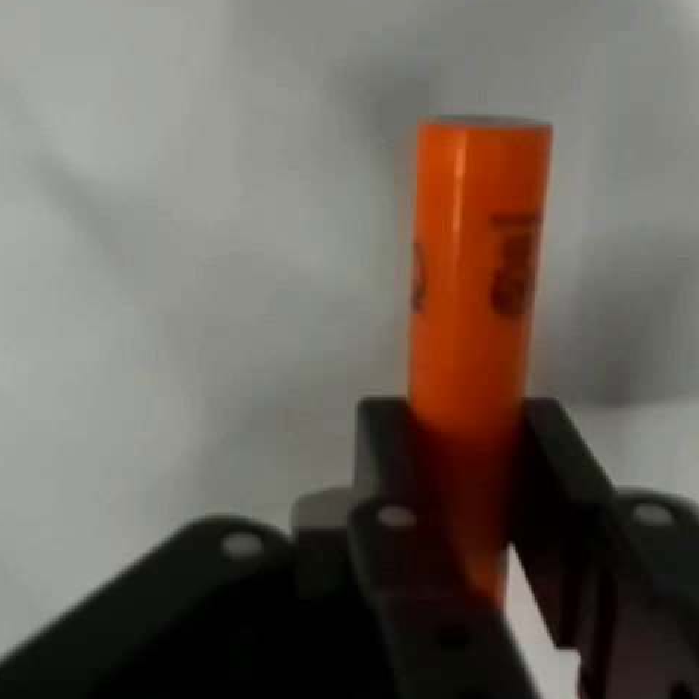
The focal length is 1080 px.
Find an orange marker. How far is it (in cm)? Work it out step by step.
Pixel: (478, 152)
Edge pixels: (409, 350), (527, 362)
Span in the image = sqrt((527 - 409)**2 + (362 - 350)**2) = 119 px
Physical span ~ 1.7 cm
Depth = focal length * physical span / span in the image = 1080 * 1.7 / 119 = 15.4 cm
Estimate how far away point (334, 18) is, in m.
0.191
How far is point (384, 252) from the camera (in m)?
0.201
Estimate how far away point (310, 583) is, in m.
0.122
